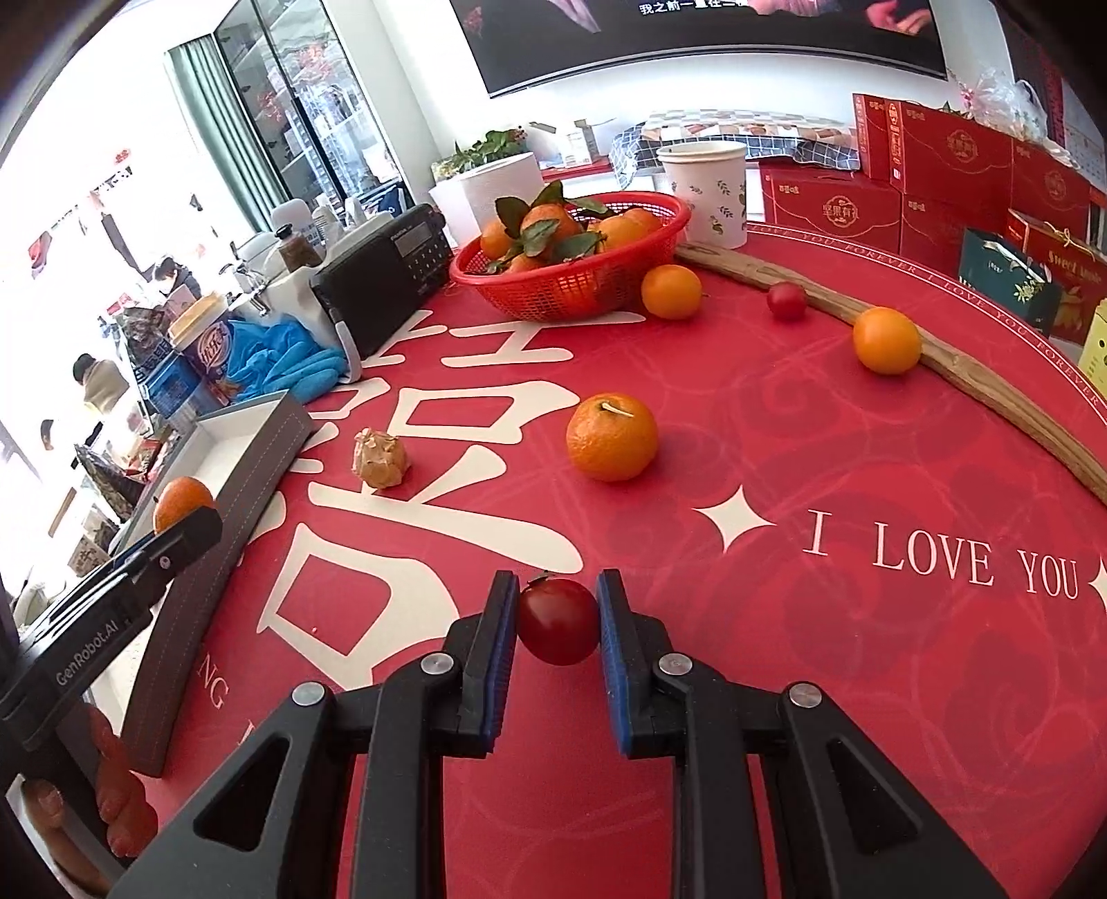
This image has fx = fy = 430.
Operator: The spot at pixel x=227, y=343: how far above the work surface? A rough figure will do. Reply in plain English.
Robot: The spot at pixel x=227, y=343 is 7 centimeters above the work surface.
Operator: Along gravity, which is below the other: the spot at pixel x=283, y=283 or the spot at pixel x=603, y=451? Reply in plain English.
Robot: Of the spot at pixel x=283, y=283 and the spot at pixel x=603, y=451, the spot at pixel x=603, y=451 is lower.
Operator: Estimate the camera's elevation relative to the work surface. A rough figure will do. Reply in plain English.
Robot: The camera is 13 centimeters above the work surface.
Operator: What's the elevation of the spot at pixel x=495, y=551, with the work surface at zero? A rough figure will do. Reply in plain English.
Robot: Relative to the work surface, the height of the spot at pixel x=495, y=551 is 0 centimeters.
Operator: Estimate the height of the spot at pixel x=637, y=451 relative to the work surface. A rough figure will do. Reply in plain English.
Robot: The spot at pixel x=637, y=451 is 2 centimeters above the work surface.
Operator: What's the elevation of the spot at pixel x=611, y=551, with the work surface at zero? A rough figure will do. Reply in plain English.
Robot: Relative to the work surface, the height of the spot at pixel x=611, y=551 is 0 centimeters.
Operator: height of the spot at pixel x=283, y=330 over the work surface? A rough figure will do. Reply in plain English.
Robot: Relative to the work surface, the height of the spot at pixel x=283, y=330 is 5 centimeters.
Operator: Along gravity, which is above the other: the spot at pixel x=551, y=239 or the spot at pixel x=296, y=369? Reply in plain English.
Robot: The one that's higher is the spot at pixel x=551, y=239.
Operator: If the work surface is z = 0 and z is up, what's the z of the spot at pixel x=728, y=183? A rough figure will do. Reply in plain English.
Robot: The spot at pixel x=728, y=183 is 6 centimeters above the work surface.
